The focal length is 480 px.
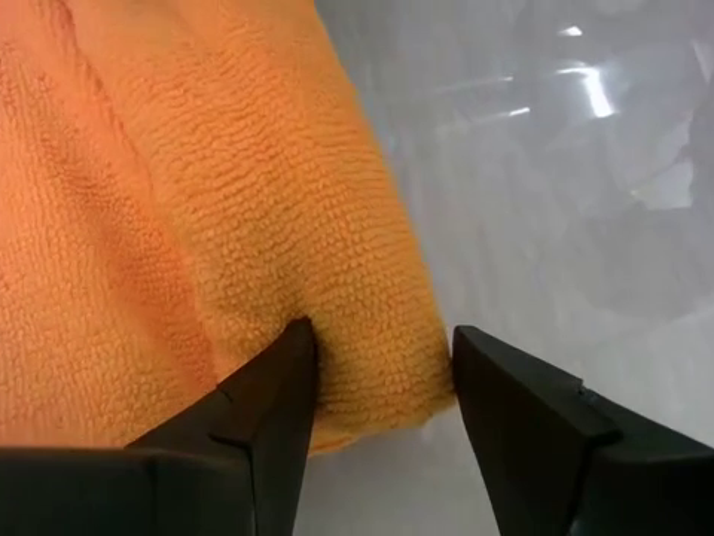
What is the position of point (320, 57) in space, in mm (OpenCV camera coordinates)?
(-9, -50, 114)

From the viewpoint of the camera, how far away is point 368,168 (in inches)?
4.27

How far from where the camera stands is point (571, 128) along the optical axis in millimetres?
155

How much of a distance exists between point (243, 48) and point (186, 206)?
3.9 centimetres

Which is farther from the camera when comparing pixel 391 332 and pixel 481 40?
pixel 481 40

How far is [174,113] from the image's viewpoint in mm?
107

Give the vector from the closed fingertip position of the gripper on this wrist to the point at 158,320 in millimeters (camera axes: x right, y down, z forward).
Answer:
(-53, -8, 1)

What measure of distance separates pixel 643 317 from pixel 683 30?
115 mm

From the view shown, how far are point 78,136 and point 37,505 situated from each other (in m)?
0.106

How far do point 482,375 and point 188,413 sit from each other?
0.053 meters

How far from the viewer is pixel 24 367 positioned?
102mm

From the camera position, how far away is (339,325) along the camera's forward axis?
10.1 centimetres

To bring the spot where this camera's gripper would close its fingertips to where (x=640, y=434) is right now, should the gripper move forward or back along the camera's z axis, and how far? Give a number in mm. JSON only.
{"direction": "back", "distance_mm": 48}

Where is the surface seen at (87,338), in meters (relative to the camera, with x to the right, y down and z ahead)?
(-0.060, 0.016, 0.105)

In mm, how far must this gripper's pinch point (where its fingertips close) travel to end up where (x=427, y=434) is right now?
25

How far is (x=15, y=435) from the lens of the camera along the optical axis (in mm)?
98

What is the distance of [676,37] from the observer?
179 millimetres

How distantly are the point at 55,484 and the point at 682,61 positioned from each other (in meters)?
0.218

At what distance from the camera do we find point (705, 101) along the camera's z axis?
0.567 feet

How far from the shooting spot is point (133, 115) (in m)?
0.109

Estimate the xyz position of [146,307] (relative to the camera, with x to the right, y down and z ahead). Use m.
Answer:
(-0.049, 0.009, 0.111)

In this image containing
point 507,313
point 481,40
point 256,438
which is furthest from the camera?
point 481,40

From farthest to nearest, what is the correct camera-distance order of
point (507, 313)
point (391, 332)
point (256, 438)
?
1. point (507, 313)
2. point (391, 332)
3. point (256, 438)

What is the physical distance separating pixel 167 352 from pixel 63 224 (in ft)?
0.129

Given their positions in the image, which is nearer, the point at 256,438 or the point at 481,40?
the point at 256,438

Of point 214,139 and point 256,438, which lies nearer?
point 256,438

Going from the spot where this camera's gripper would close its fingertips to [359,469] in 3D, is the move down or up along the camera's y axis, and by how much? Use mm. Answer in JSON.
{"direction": "down", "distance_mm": 27}
